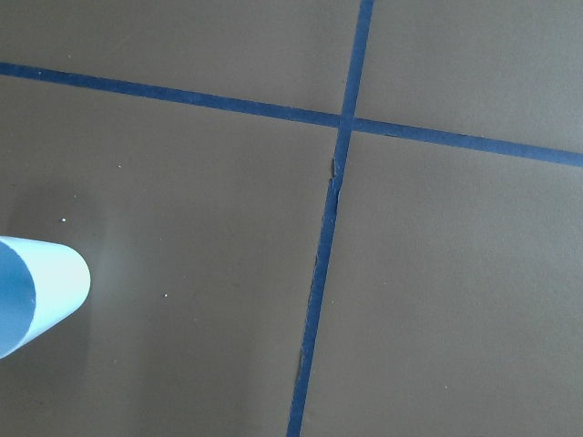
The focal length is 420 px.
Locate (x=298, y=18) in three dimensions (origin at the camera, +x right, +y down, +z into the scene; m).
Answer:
(0.004, -0.155, 0.329)

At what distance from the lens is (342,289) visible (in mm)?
327

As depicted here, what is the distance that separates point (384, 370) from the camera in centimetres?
32.5

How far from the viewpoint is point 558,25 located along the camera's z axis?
325 mm

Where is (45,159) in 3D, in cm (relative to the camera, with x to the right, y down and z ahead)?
(-19.6, -4.5, 33.3)

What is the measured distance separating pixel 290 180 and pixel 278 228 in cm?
3.9

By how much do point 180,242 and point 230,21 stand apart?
17.8 cm

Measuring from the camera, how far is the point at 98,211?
33.1 cm

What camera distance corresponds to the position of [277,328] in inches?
12.89

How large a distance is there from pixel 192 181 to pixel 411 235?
0.175 meters

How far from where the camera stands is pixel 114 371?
0.330m

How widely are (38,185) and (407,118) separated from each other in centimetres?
29.4

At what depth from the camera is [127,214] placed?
33.1 centimetres

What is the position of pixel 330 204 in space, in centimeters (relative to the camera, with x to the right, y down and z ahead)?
(2.9, -1.0, 32.7)

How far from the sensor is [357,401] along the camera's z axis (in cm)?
32.6

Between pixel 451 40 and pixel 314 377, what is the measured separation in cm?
28.2

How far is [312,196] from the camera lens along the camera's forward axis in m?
0.328

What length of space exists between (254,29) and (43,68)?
0.171 metres
